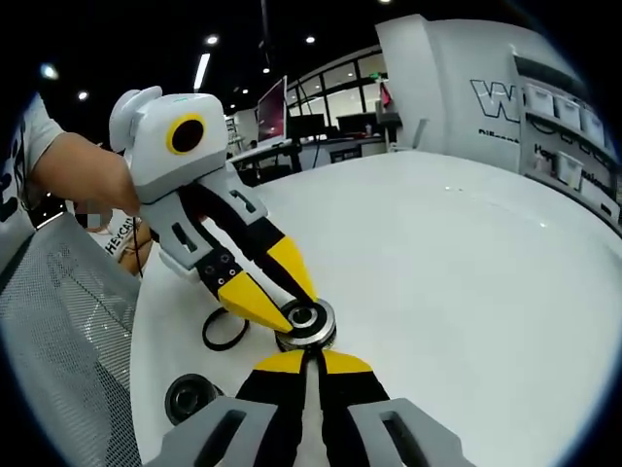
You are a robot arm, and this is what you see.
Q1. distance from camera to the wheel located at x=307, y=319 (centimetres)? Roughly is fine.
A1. Looking through the camera, the wheel located at x=307, y=319 is about 13 cm away.

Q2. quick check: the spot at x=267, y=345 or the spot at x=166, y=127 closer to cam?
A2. Measured from the camera, the closer of the spot at x=267, y=345 and the spot at x=166, y=127 is the spot at x=166, y=127.

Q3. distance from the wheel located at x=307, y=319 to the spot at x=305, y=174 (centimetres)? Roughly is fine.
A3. The estimated distance from the spot at x=305, y=174 to the wheel located at x=307, y=319 is 58 cm.

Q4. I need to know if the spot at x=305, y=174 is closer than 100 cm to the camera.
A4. Yes

